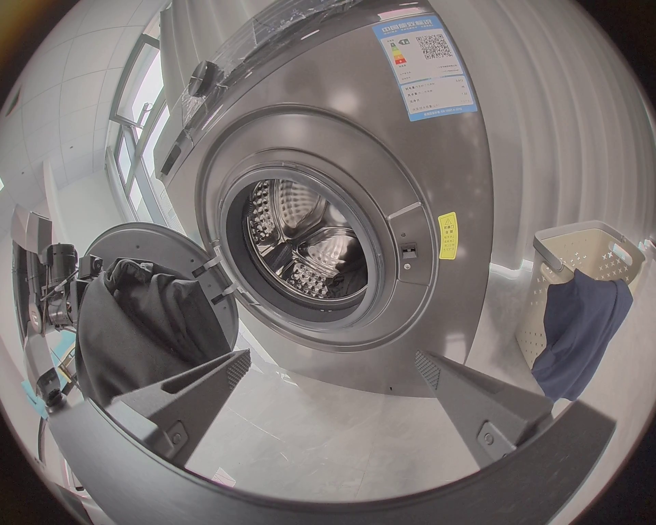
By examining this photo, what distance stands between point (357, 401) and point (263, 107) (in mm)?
690

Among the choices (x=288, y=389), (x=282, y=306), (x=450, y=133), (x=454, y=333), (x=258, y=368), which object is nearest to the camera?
(x=450, y=133)

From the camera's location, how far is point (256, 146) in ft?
0.670

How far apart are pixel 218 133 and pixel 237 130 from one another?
38 millimetres

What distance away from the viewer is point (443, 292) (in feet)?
0.670

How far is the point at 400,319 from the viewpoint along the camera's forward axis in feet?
0.856

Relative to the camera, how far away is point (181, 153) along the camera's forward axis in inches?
9.54

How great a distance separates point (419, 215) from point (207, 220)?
38.7 cm

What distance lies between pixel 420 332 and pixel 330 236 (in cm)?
40.8

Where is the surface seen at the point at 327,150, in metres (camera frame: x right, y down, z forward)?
(-0.001, -0.125, 0.178)

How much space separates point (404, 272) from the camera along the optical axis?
0.719 feet

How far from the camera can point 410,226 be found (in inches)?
7.36

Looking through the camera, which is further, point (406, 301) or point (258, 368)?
point (258, 368)

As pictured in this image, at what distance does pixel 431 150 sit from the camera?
0.135 m

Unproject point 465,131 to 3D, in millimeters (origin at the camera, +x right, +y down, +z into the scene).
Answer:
(125, -118, 111)

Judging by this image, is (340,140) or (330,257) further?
(330,257)

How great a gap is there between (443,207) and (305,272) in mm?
539

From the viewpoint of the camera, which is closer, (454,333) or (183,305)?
(183,305)

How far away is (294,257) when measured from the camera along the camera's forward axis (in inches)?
26.41

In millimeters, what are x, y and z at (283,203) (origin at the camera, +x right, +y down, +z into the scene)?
(-152, -200, 586)

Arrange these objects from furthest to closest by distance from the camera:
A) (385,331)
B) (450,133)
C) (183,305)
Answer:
(385,331) → (183,305) → (450,133)

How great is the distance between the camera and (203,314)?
0.652 feet

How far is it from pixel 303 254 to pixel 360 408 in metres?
0.553
